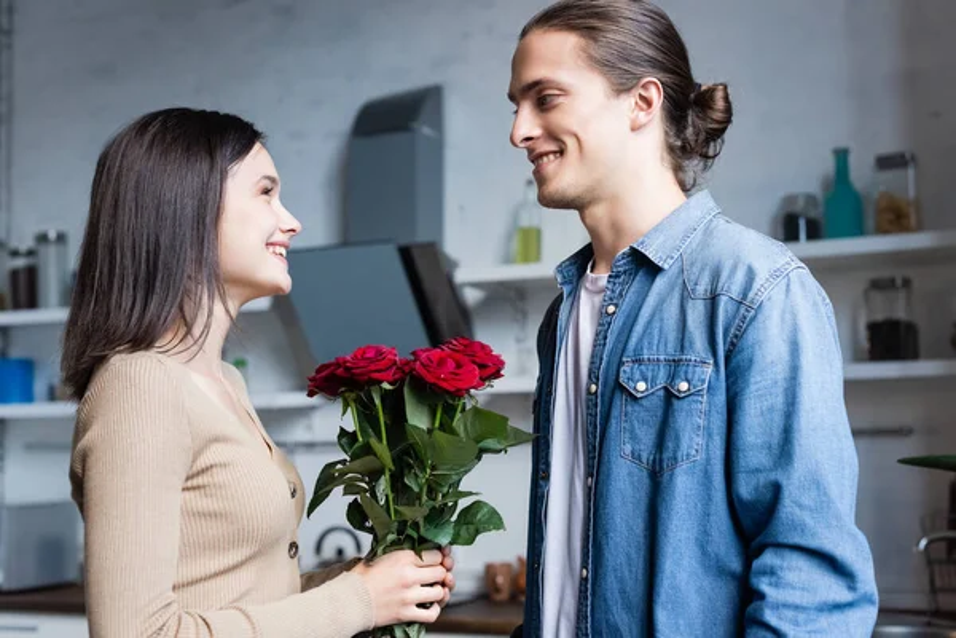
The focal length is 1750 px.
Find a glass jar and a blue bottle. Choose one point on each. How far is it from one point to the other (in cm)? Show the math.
Glass jar: pixel (891, 319), depth ≈ 474.9 cm
Blue bottle: pixel (843, 201), depth ≈ 480.8 cm
Difference in the image plane ≈ 34.5 cm
Depth difference = 480.8 − 474.9 = 5.9 cm
Total distance = √(difference in the image plane² + depth difference²) = √(34.5² + 5.9²) = 35.0 cm
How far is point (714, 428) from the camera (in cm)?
274.1
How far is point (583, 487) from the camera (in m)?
2.906
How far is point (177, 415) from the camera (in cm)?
282.9
